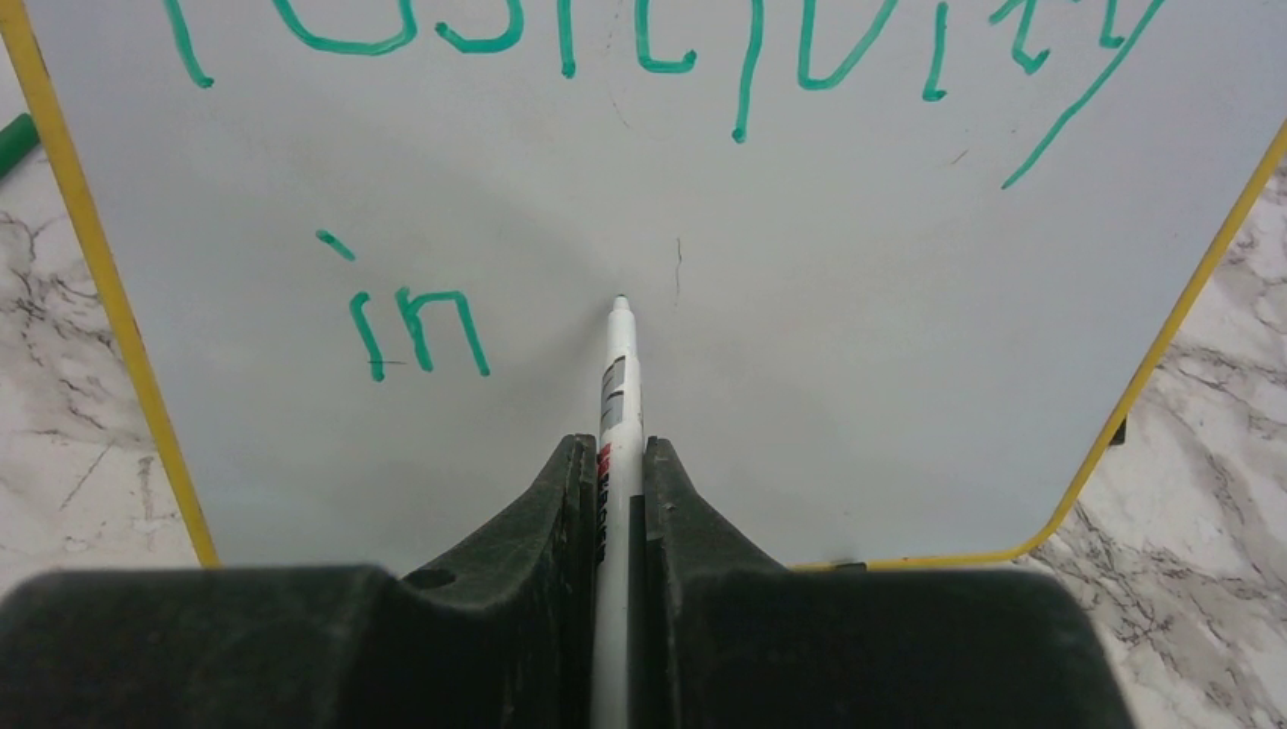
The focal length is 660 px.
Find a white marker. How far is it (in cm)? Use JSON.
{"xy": [618, 403], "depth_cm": 15.0}
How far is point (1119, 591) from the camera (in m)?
0.338
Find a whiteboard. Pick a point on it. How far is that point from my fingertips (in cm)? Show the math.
Where the fingertips would meet: at (624, 453), depth: about 14.9 cm
Whiteboard: at (896, 196), depth: about 19.5 cm
Forward = object depth - fingertip depth = 19.5 - 14.9 = 4.6 cm
Right of the fingertips: about 7.9 cm
Down from the fingertips: about -7.0 cm
Total distance = sqrt(forward^2 + right^2 + down^2) = sqrt(4.6^2 + 7.9^2 + (-7.0)^2) = 11.5 cm
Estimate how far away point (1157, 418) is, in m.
0.381
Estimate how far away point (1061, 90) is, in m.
0.185
